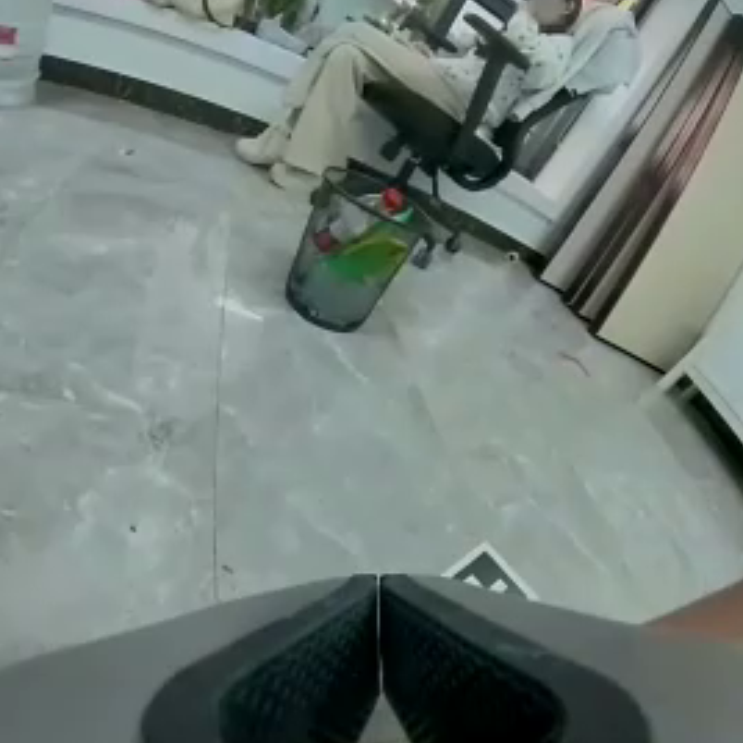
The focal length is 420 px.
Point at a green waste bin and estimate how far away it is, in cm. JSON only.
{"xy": [364, 225], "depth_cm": 75.1}
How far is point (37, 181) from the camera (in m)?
0.77
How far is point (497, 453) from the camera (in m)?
0.86
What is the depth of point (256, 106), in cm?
158.3
